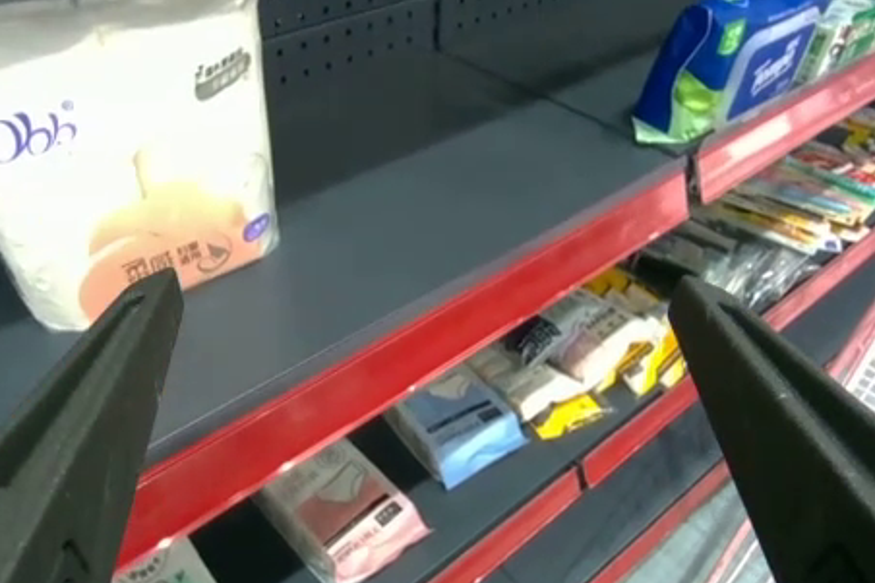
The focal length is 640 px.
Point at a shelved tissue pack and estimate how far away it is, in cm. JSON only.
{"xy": [738, 39], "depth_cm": 45.2}
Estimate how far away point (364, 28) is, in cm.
61.3
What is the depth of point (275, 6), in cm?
55.5
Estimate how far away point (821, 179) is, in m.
1.149
